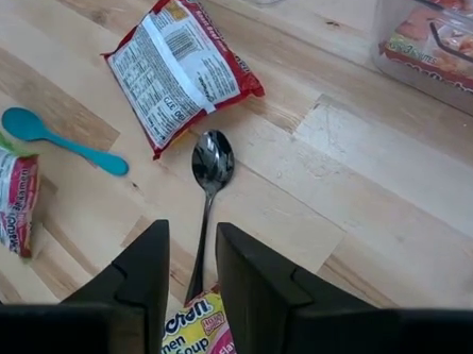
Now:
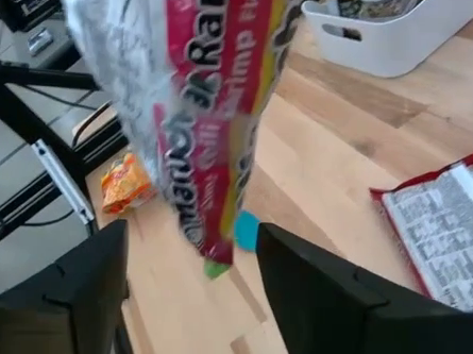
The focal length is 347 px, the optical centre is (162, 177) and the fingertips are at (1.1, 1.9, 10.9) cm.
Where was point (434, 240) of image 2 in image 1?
[137, 83]
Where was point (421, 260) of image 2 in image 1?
[134, 101]
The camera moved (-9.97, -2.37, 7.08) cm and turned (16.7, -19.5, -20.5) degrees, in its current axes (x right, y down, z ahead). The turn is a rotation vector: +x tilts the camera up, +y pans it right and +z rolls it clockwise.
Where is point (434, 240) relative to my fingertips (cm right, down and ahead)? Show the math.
Same point in image 1: (137, 83)
Lens distortion: small
With the camera's turn undone = (137, 83) rotated by (-16.7, 19.5, 20.5) degrees = (272, 202)
Parallax in x = 272 - 434 = -162 px
Pixels from centre = 272 - 162 = 110 px
Depth = (focal length · move right - pixels from centre · move ahead) / parallax = (347 · (-9.97) - 110 · 7.08) / (-162) = (-3459.59 - 778.8) / (-162) = -4238.39 / (-162) = 26.2 cm
Right of the camera ≈ 20.8 cm
Down from the camera ≈ 4.8 cm
Offset = (right, down, depth) - fingertips = (20.8, 4.8, 26.2) - (1.1, 1.9, 10.9) = (19.7, 2.9, 15.3) cm
Is that point where the fingertips would close? no
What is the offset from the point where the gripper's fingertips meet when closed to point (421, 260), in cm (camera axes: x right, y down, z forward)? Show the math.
Same point in image 1: (134, 101)
Lens distortion: small
With the camera's turn undone = (134, 101) rotated by (-16.7, 19.5, 20.5) degrees = (263, 218)
Parallax in x = 263 - 421 = -158 px
Pixels from centre = 263 - 162 = 101 px
Depth = (focal length · move right - pixels from centre · move ahead) / parallax = (347 · (-9.97) - 101 · 7.08) / (-158) = (-3459.59 - 715.08) / (-158) = -4174.67 / (-158) = 26.4 cm
Right of the camera ≈ 19.9 cm
Down from the camera ≈ 6.4 cm
Offset = (right, down, depth) - fingertips = (19.9, 6.4, 26.4) - (1.1, 1.9, 10.9) = (18.8, 4.5, 15.5) cm
Is that point where the fingertips would close? no
